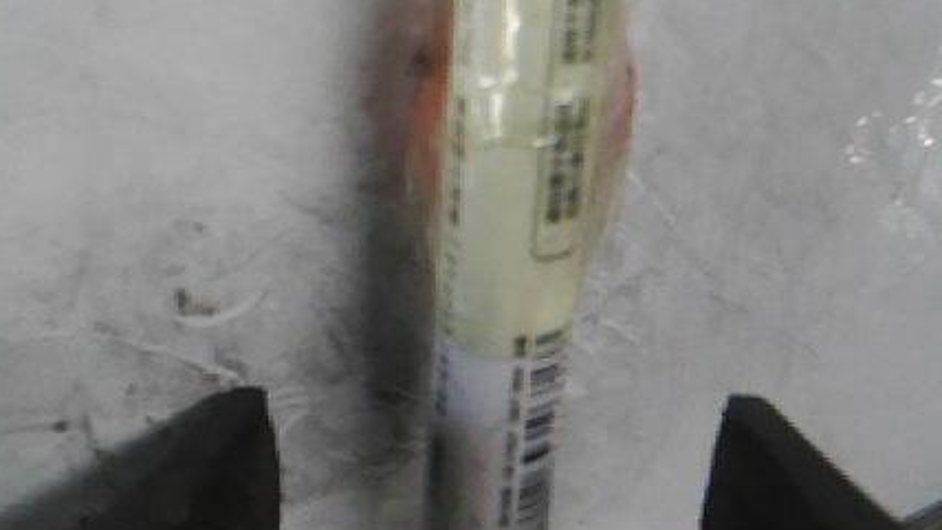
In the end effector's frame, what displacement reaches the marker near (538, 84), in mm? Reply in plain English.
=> 4 mm right, 42 mm up and 4 mm forward to reach the marker near (538, 84).
